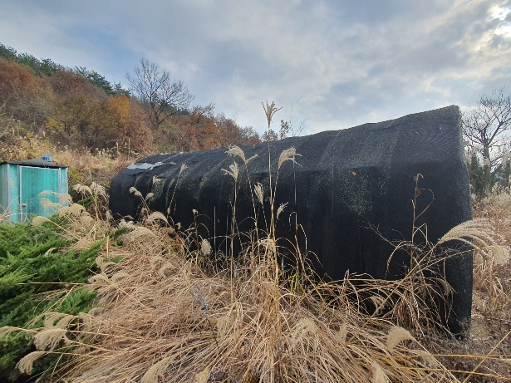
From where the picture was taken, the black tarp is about 4.73 m away.
